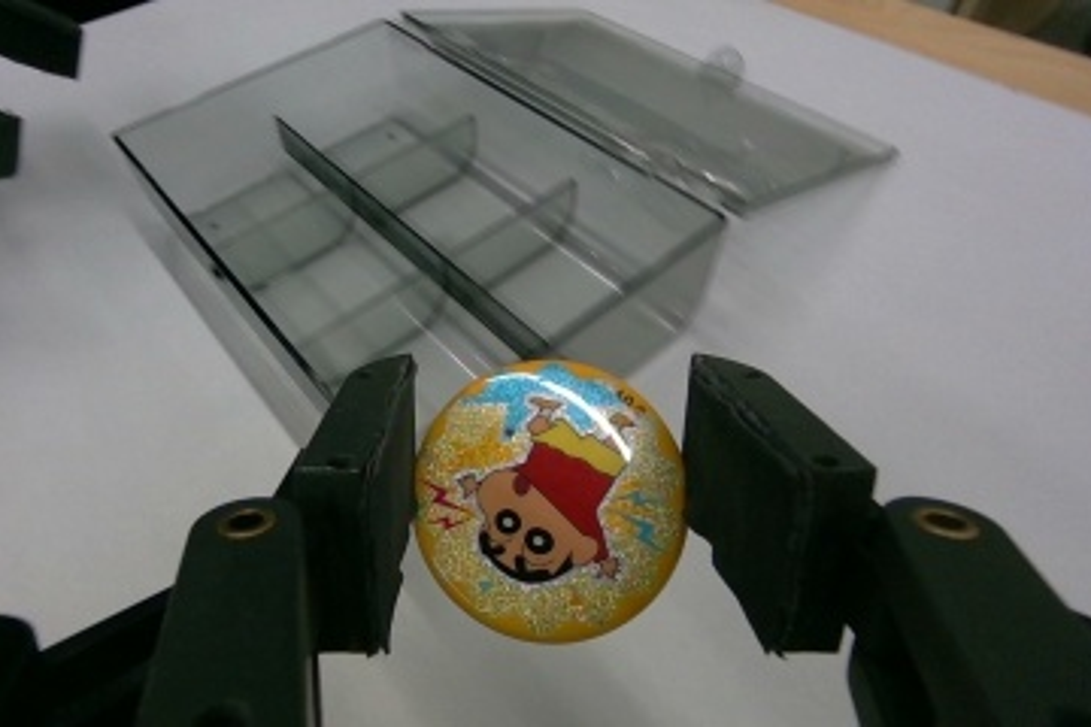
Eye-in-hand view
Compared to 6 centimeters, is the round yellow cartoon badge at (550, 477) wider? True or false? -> false
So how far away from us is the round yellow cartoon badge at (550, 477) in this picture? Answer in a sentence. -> Measured from the camera, the round yellow cartoon badge at (550, 477) is 8.5 centimeters away.
